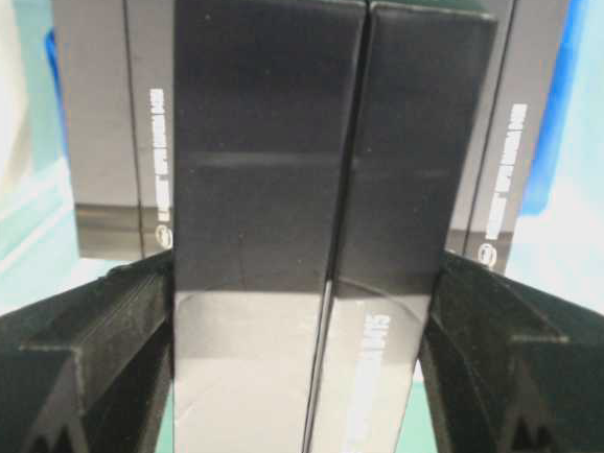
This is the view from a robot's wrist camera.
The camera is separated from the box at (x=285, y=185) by 4.8 in.
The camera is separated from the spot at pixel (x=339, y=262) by 5.2 in.
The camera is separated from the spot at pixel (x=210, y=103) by 4.4 in.
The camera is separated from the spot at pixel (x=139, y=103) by 11.4 in.
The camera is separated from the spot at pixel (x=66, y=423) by 3.6 in.
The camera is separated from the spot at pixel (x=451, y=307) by 4.9 in.
